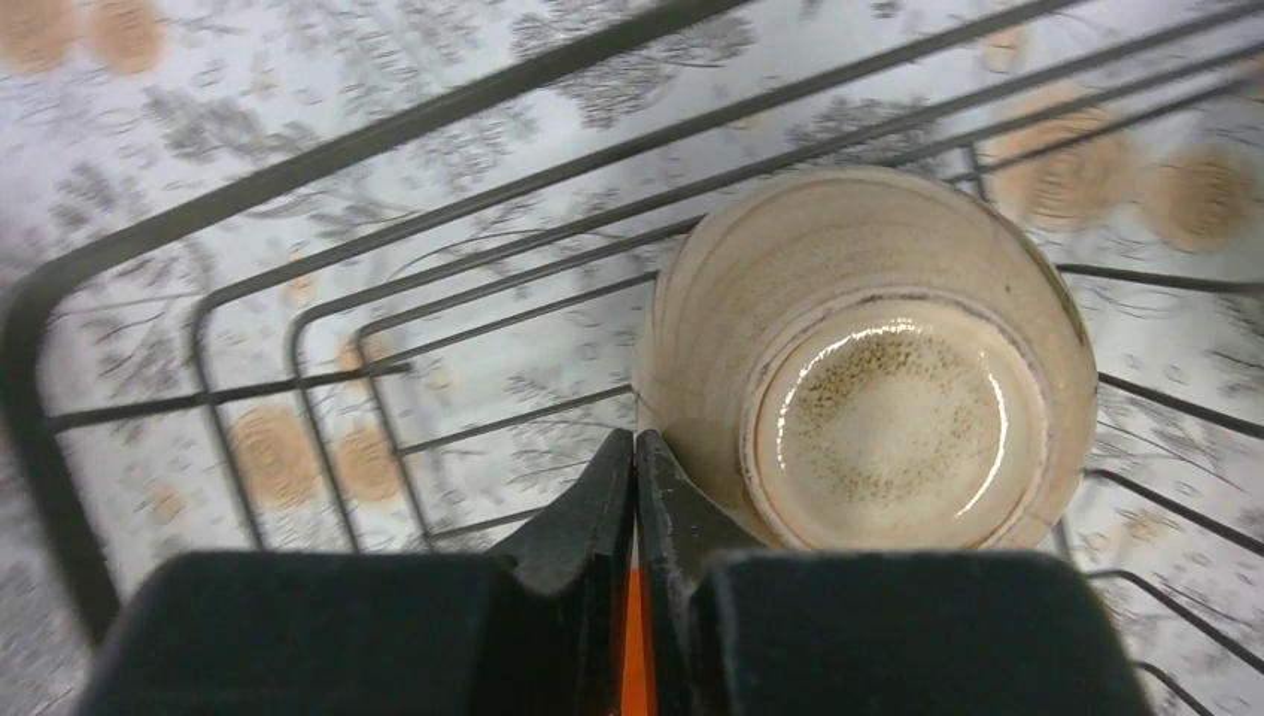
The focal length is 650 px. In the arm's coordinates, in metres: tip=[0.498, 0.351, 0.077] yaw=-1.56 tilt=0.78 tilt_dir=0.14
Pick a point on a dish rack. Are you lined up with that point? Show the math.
Dish rack: pixel (49, 284)
Where the gripper would land, going straight down: (663, 398)
Offset right in the picture ≈ -0.237 m
Offset up in the picture ≈ 0.041 m
Picture right, in the arm's axes = (cos(yaw), sin(yaw)) = (cos(-1.56), sin(-1.56)) = (0.011, -1.000)
Picture up, in the arm's axes = (-sin(yaw), cos(yaw)) = (1.000, 0.011)
Move = offset right × picture right + offset up × picture up = -0.237 × (0.011, -1.000) + 0.041 × (1.000, 0.011) = (0.038, 0.237) m
Target = tip + move = (0.498, 0.351) + (0.038, 0.237) = (0.536, 0.588) m
Length of the move = √(0.038² + 0.237²) = 0.240 m
Lined up (within 0.02 m)? 0.240 ≥ 0.02, so no
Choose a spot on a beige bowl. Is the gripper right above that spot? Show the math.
Beige bowl: pixel (866, 373)
Where the gripper would land, going straight down: (663, 398)
Offset right in the picture ≈ 0.046 m
Offset up in the picture ≈ 0.021 m
Picture right, in the arm's axes = (cos(yaw), sin(yaw)) = (cos(-1.56), sin(-1.56)) = (0.011, -1.000)
Picture up, in the arm's axes = (-sin(yaw), cos(yaw)) = (1.000, 0.011)
Move = offset right × picture right + offset up × picture up = 0.046 × (0.011, -1.000) + 0.021 × (1.000, 0.011) = (0.022, -0.046) m
Target = tip + move = (0.498, 0.351) + (0.022, -0.046) = (0.520, 0.305) m
Length of the move = √(0.022² + (-0.046)²) = 0.051 m
Lined up (within 0.02 m)? 0.051 ≥ 0.02, so no
